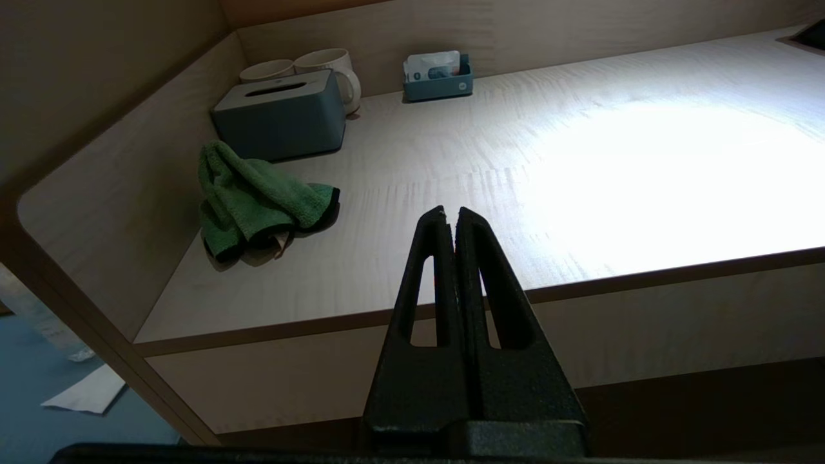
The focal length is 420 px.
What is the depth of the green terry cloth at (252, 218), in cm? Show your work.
True span ≈ 10.6 cm
Opposite edges: (237, 256), (274, 166)
Apparent span = √((274 - 237)² + (256 - 166)²) = 97 px
Depth = focal length · true span / apparent span = 420 · 10.6 / 97 = 45.9 cm
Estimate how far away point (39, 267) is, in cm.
31.0
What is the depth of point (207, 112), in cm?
55.7
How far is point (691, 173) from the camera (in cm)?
44.6
